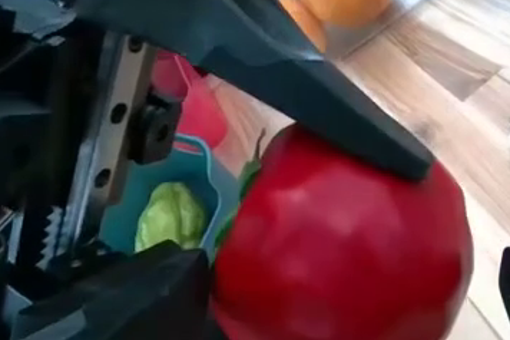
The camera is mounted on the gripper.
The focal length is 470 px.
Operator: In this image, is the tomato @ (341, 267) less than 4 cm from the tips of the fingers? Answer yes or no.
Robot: Yes
